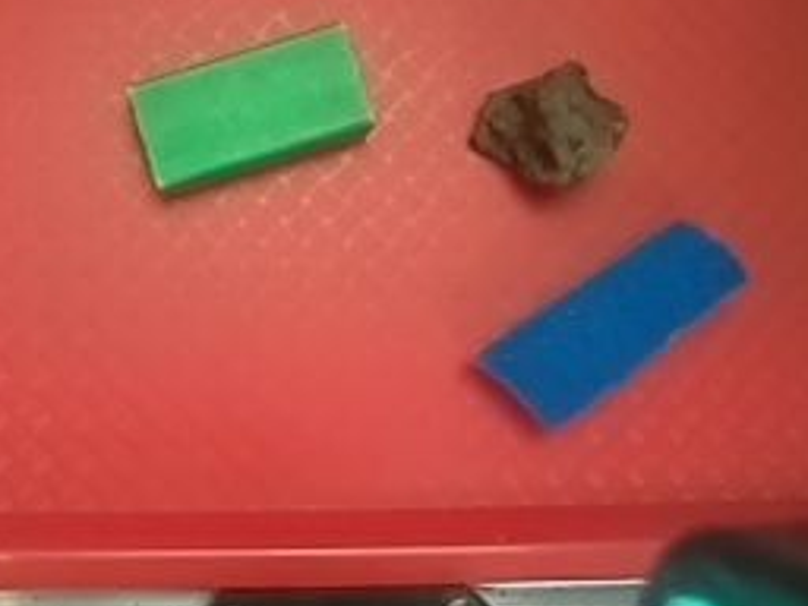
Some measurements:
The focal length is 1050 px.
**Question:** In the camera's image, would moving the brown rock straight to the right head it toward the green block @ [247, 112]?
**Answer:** no

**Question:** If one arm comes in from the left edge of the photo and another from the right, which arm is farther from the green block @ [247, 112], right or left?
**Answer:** right

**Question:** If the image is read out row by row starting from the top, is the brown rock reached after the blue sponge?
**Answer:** no

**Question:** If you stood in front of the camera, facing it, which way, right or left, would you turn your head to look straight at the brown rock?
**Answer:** left

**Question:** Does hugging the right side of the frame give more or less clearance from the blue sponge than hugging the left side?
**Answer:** less

